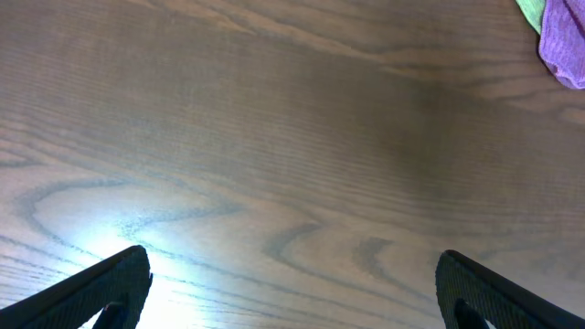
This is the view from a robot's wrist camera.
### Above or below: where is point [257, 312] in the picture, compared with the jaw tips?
In the picture, point [257, 312] is below the jaw tips.

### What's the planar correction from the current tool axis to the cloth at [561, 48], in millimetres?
Move 310 millimetres to the right and 50 millimetres up.

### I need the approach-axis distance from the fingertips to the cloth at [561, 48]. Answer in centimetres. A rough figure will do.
Roughly 29 centimetres ahead of the tips.

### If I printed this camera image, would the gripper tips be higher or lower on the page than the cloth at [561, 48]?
The gripper tips are lower in the camera image.

